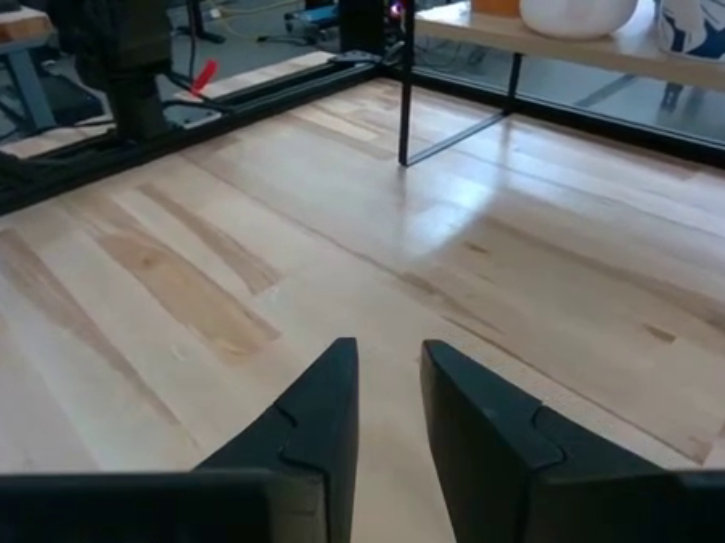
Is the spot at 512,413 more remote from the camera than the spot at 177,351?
nope
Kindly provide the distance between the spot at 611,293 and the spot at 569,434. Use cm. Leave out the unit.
35.0
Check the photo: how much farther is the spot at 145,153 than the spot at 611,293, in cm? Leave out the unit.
19.1
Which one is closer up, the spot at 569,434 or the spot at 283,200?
spot at 569,434
